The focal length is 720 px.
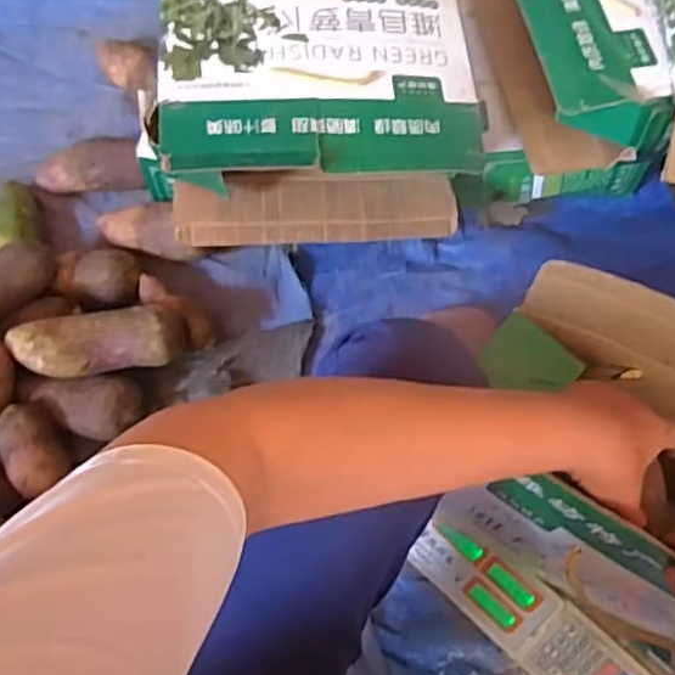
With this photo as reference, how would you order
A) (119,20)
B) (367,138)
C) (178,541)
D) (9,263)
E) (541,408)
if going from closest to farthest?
1. (178,541)
2. (541,408)
3. (367,138)
4. (9,263)
5. (119,20)

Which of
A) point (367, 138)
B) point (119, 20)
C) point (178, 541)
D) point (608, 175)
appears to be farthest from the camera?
point (119, 20)

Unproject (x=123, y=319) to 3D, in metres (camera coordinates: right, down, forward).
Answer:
(-0.254, -0.022, 0.857)

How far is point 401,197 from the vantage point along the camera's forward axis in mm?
893

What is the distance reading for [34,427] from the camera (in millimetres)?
839

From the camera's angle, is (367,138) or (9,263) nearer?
(367,138)

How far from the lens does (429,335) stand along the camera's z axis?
489 millimetres

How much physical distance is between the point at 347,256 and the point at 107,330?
0.331 meters

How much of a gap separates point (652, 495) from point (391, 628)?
40.5cm

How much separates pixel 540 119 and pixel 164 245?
517 millimetres

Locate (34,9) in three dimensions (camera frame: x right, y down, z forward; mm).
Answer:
(-486, -528, 1152)

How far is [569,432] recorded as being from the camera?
1.320 ft

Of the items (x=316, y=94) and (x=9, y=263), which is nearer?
(x=316, y=94)

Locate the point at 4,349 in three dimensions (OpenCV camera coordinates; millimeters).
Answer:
(-380, 14, 830)

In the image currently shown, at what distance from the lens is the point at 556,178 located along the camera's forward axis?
964 millimetres

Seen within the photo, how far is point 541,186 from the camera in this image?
38.06 inches

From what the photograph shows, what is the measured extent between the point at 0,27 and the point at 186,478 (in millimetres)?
1124

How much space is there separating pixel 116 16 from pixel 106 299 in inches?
22.76

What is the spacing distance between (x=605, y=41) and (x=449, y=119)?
0.701ft

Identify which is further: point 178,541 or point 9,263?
point 9,263

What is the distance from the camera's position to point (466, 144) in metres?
0.776

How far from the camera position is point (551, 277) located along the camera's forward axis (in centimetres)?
51.6

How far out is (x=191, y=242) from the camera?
0.844 m
